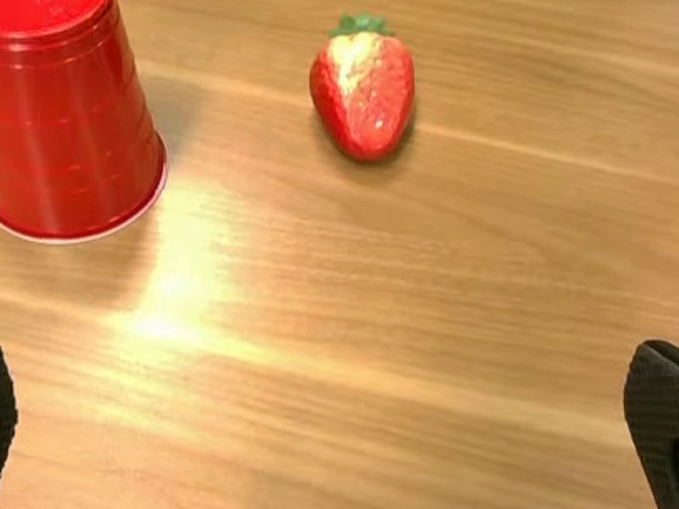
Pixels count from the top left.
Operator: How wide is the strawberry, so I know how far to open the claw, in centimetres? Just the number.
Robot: 5.7
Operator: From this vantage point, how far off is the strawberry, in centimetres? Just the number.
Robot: 35.3
